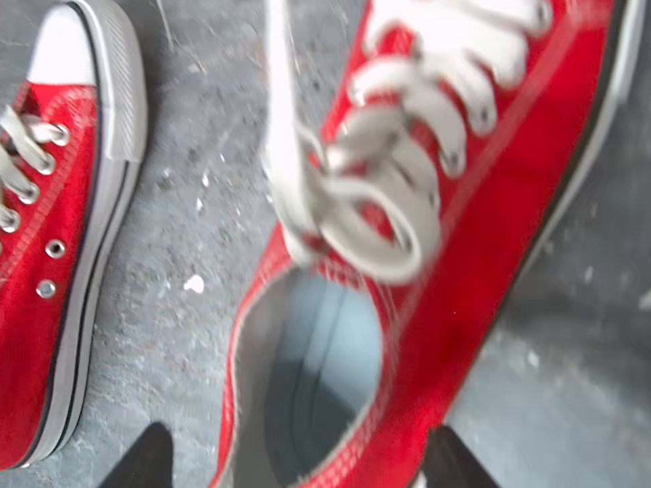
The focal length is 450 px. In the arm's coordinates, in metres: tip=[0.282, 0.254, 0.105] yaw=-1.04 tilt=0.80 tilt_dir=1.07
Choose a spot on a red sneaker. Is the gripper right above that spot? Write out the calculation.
Red sneaker: at (1, 233)
Going straight down, the gripper lands at: (419, 371)
Gap right in the picture ≈ -0.189 m
Gap up in the picture ≈ 0.052 m
Picture right, in the arm's axes = (cos(yaw), sin(yaw)) = (cos(-1.04), sin(-1.04)) = (0.506, -0.862)
Picture up, in the arm's axes = (-sin(yaw), cos(yaw)) = (0.862, 0.506)
Move = gap right × picture right + gap up × picture up = -0.189 × (0.506, -0.862) + 0.052 × (0.862, 0.506) = (-0.051, 0.189) m
Target = tip + move = (0.282, 0.254) + (-0.051, 0.189) = (0.231, 0.443) m
Distance to move = √((-0.051)² + 0.189²) = 0.196 m
Lined up (within 0.02 m)? 0.196 ≥ 0.02, so no
